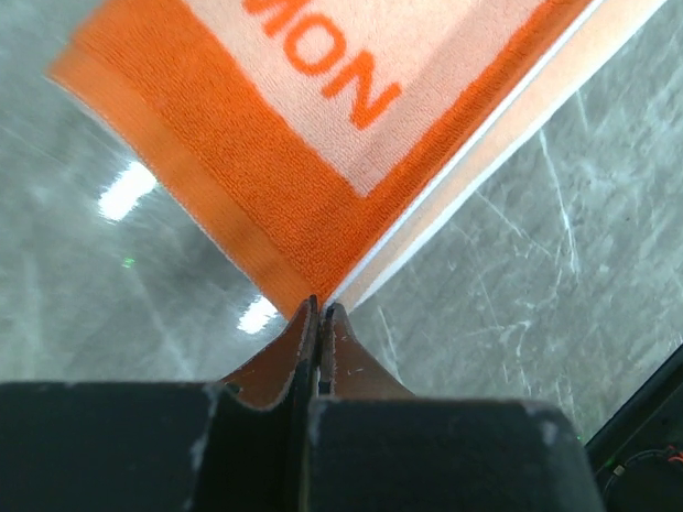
(1) Could you estimate how far the spot at (531, 41) is from the camera?
Solution: 0.217 metres.
(2) What's the camera's distance to the spot at (423, 264)?
Solution: 0.243 metres.
(3) Tell me how far into the scene the spot at (591, 287) sits, measured from the camera.
Solution: 0.279 metres.
